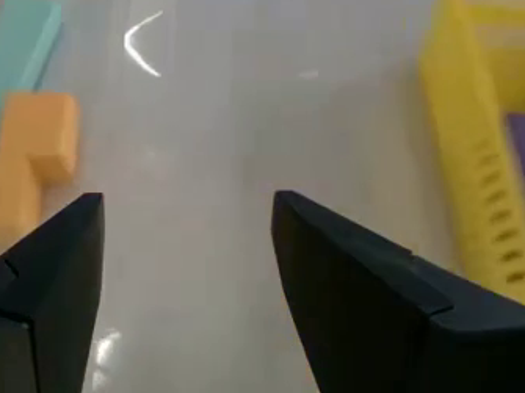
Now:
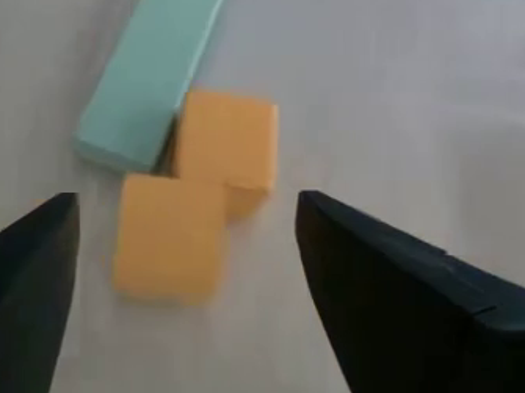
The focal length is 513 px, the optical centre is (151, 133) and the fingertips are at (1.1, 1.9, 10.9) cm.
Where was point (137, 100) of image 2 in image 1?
out of view
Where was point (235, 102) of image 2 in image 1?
[41, 98]
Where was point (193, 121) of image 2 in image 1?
[8, 114]
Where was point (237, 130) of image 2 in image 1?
[40, 117]
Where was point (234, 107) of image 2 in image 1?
[39, 101]
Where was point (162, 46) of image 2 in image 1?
[1, 63]
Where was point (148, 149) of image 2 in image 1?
out of view
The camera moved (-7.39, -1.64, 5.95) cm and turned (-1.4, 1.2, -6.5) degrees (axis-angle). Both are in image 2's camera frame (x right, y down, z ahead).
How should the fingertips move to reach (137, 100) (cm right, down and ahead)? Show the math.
Same point in image 1: out of view, so can't triangulate
Estimated depth ≈ 16.7 cm
Right of the camera = (x - centre x) * depth / focal length = (137 - 151) * 16.7 / 513 = -0.5 cm
Down from the camera = (y - centre y) * depth / focal length = (100 - 133) * 16.7 / 513 = -1.1 cm
From the fingertips = (right, down, depth) - fingertips = (-0.5, -1.1, 16.7) - (1.1, 1.9, 10.9) = (-1.6, -3.0, 5.8) cm
Is that point where the fingertips would close? no
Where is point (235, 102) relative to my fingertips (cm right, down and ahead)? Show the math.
Same point in image 1: (41, 98)
Lens distortion: small
Without the rotation = (41, 98) rotated by (1.4, -1.2, 6.5) degrees = (35, 72)
Parallax in x = 35 - 235 = -200 px
Pixels from centre = 35 - 151 = -116 px
Depth = (focal length * move right - pixels from centre * move ahead) / parallax = (513 * (-7.39) - (-116) * 5.95) / (-200) = (-3791.07 - (-690.2)) / (-200) = -3100.87 / (-200) = 15.5 cm
Right of the camera = (x - centre x) * depth / focal length = (235 - 151) * 15.5 / 513 = 2.5 cm
Down from the camera = (y - centre y) * depth / focal length = (102 - 133) * 15.5 / 513 = -0.9 cm
From the fingertips = (right, down, depth) - fingertips = (2.5, -0.9, 15.5) - (1.1, 1.9, 10.9) = (1.4, -2.8, 4.6) cm
Is that point where the fingertips would close? no
